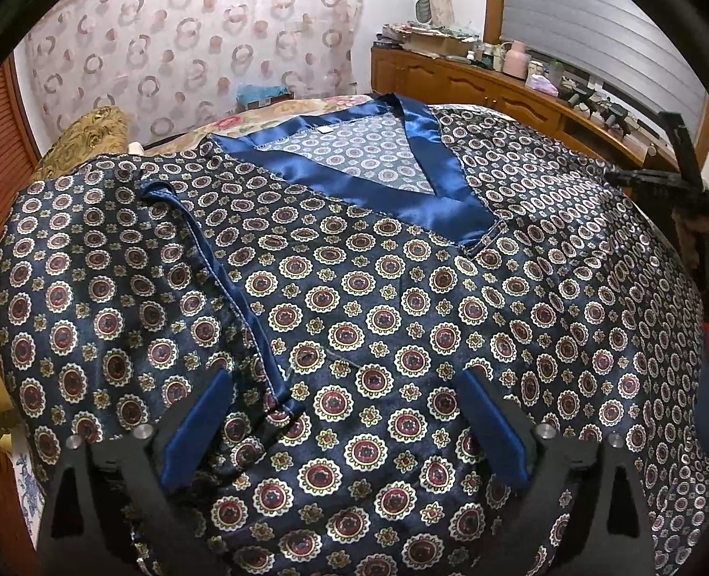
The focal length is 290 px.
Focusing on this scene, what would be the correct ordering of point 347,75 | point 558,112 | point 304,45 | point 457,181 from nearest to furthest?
point 457,181 < point 558,112 < point 304,45 < point 347,75

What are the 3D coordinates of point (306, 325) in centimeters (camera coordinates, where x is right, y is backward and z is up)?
(-2.1, -12.5, -1.6)

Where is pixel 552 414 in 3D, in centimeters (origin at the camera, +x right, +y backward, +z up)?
(9.1, -9.9, -5.7)

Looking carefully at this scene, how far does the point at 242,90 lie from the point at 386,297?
6.538ft

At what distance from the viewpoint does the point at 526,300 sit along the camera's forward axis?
0.444ft

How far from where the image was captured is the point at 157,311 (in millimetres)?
113

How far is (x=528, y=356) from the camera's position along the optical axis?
0.114 metres

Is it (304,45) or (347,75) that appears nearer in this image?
(304,45)

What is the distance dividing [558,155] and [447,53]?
1.553 meters

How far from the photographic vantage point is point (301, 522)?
74 mm

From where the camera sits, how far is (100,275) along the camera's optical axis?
0.098 metres

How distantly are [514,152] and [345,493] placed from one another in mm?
334

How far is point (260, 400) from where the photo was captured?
101 millimetres

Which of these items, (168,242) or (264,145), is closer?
(168,242)

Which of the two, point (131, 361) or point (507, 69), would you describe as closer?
point (131, 361)

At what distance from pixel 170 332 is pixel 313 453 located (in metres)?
0.083

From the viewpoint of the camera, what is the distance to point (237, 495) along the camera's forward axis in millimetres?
78

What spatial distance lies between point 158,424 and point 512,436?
0.336ft

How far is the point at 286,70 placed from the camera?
1491mm

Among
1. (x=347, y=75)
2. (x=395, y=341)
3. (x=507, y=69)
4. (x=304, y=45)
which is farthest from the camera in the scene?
(x=347, y=75)

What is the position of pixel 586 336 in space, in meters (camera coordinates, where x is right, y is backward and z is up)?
(0.130, -0.120, -0.026)

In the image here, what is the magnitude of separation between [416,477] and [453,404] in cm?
3.3

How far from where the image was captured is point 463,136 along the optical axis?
0.853 ft
